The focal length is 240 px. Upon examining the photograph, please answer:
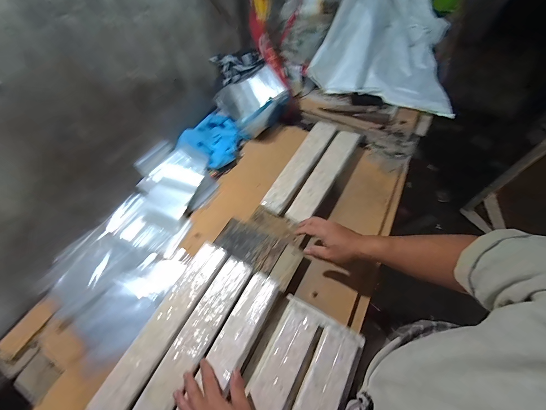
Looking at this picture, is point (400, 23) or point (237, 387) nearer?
point (237, 387)

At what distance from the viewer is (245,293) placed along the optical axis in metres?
0.540

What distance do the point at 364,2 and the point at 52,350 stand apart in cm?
133.9

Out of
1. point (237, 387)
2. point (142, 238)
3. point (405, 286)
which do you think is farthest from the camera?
point (142, 238)

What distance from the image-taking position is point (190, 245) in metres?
0.675

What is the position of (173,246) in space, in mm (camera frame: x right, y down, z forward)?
(-272, 112, 667)

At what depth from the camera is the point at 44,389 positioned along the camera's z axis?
550 millimetres

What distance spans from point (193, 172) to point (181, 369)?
500 millimetres

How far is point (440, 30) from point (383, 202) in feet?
2.673

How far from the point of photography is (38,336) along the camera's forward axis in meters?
0.582

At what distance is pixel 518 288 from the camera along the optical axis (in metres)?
0.242

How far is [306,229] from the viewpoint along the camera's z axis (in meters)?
0.547

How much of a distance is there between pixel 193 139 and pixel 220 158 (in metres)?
0.113

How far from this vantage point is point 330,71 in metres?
0.883

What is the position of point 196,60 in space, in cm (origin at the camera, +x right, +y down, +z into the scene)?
(-23.6, -44.6, 75.9)

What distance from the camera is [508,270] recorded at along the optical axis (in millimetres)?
283

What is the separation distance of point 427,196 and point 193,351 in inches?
65.76

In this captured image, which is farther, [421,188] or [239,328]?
[421,188]

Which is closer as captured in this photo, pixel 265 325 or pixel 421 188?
pixel 265 325

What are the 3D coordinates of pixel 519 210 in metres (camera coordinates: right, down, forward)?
(1.129, 0.026, 1.123)

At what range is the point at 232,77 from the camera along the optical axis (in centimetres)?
85.3

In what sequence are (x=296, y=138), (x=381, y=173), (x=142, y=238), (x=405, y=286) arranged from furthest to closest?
(x=296, y=138)
(x=381, y=173)
(x=142, y=238)
(x=405, y=286)

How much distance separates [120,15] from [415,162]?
6.138 ft
